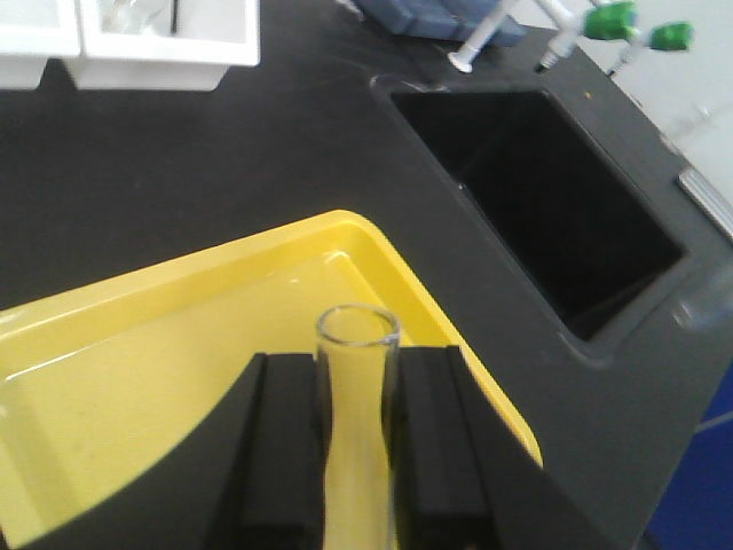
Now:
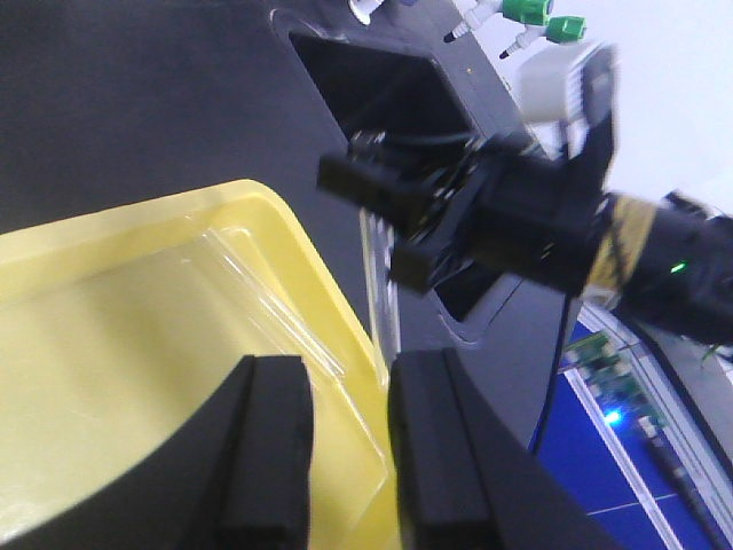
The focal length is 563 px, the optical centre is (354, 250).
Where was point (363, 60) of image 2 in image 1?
[469, 105]
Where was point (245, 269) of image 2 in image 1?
[346, 289]
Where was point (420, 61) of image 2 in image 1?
[531, 95]
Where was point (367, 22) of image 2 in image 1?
[468, 70]
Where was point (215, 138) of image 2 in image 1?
[320, 185]
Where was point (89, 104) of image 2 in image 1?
[218, 170]
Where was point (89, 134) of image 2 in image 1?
[218, 192]
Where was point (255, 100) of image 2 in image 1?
[357, 152]
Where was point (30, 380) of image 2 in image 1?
[173, 368]
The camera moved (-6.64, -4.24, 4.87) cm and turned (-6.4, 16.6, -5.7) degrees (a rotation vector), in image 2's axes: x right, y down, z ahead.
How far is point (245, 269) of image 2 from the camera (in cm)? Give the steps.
Same point in image 1: (346, 289)
Lens distortion: small
Corrected for the turn = (346, 289) rotated by (6.4, -16.6, 5.7) degrees = (177, 217)
Parallax in x = 177 − 245 = -68 px
Pixels from centre = 177 − 354 = -177 px
Depth = (focal length × move right − pixels from centre × move ahead) / parallax = (563 × (-6.64) − (-177) × 4.87) / (-68) = (-3738.32 − (-861.99)) / (-68) = -2876.33 / (-68) = 42.3 cm
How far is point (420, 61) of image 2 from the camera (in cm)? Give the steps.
Same point in image 1: (531, 95)
Lens distortion: small
Corrected for the turn = (531, 95) rotated by (6.4, -16.6, 5.7) degrees = (383, 45)
Parallax in x = 383 − 420 = -37 px
Pixels from centre = 383 − 354 = 29 px
Depth = (focal length × move right − pixels from centre × move ahead) / parallax = (563 × (-6.64) − 29 × 4.87) / (-37) = (-3738.32 − 141.23) / (-37) = -3879.55 / (-37) = 104.9 cm
